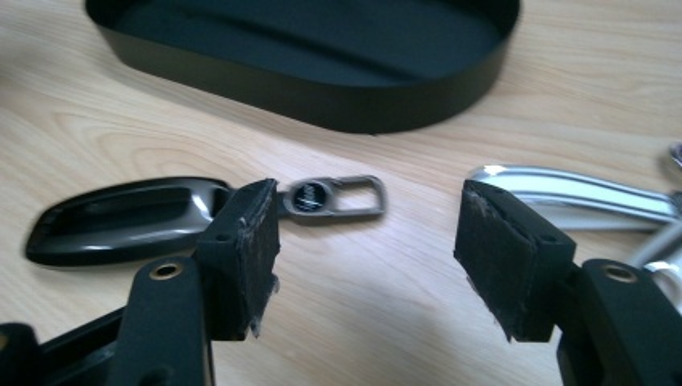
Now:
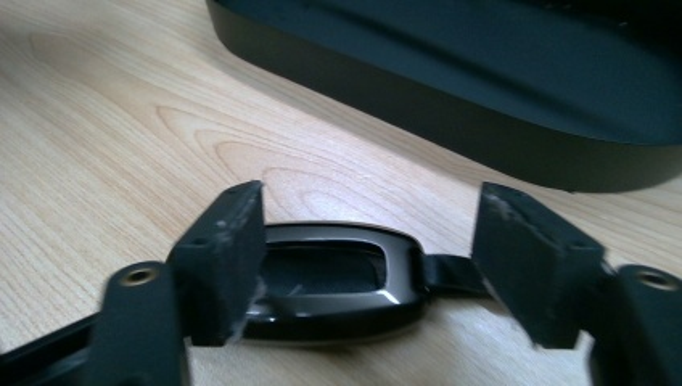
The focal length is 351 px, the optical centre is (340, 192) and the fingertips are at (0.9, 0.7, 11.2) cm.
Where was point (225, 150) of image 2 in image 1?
[106, 140]
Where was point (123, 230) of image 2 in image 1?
[15, 210]
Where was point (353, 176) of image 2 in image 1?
[202, 146]
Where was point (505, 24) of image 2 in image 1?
[356, 9]
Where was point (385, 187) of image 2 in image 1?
[226, 151]
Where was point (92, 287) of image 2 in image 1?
out of view
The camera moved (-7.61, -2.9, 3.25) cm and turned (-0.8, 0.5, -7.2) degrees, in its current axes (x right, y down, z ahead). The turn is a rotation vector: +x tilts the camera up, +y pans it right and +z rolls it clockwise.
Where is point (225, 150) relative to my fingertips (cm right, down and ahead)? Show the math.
Match in image 1: (106, 140)
Lens distortion: small
Corrected for the turn = (106, 140) rotated by (0.8, -0.5, 7.2) degrees = (110, 105)
Shift in x = 110 − 225 = -115 px
Pixels from centre = 110 − 340 = -230 px
Depth = (focal length × move right − pixels from centre × move ahead) ÷ shift = (351 × (-7.61) − (-230) × 3.25) ÷ (-115) = (-2671.11 − (-747.5)) ÷ (-115) = -1923.61 ÷ (-115) = 16.7 cm
Right of the camera = (x − centre x) × depth ÷ focal length = (225 − 340) × 16.7 ÷ 351 = -5.5 cm
Down from the camera = (y − centre y) × depth ÷ focal length = (150 − 192) × 16.7 ÷ 351 = -2.0 cm
From the fingertips = (right, down, depth) − fingertips = (-5.5, -2.0, 16.7) − (0.9, 0.7, 11.2) = (-6.4, -2.7, 5.5) cm
Would closing now pinch that exact spot? no
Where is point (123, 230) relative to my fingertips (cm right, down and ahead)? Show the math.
Match in image 1: (15, 210)
Lens distortion: small
Corrected for the turn = (15, 210) rotated by (0.8, -0.5, 7.2) degrees = (10, 164)
Shift in x = 10 − 123 = -113 px
Pixels from centre = 10 − 340 = -330 px
Depth = (focal length × move right − pixels from centre × move ahead) ÷ shift = (351 × (-7.61) − (-330) × 3.25) ÷ (-113) = (-2671.11 − (-1072.5)) ÷ (-113) = -1598.61 ÷ (-113) = 14.1 cm
Right of the camera = (x − centre x) × depth ÷ focal length = (123 − 340) × 14.1 ÷ 351 = -8.7 cm
Down from the camera = (y − centre y) × depth ÷ focal length = (230 − 192) × 14.1 ÷ 351 = 1.5 cm
From the fingertips = (right, down, depth) − fingertips = (-8.7, 1.5, 14.1) − (0.9, 0.7, 11.2) = (-9.6, 0.8, 2.9) cm
Would closing now pinch that exact spot? no
